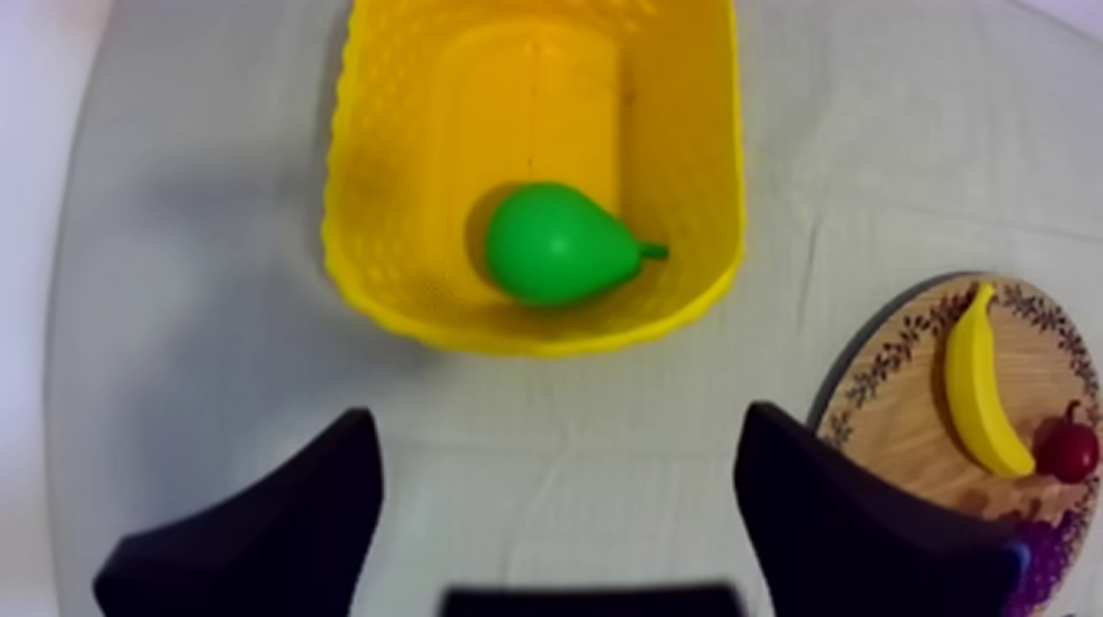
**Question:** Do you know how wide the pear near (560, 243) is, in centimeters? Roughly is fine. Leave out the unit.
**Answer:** 8

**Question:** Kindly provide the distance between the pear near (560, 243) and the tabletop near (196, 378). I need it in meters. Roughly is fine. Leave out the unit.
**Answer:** 0.26

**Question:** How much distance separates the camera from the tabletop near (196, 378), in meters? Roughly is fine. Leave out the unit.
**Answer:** 0.37

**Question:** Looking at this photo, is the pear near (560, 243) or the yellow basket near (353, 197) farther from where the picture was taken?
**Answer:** pear

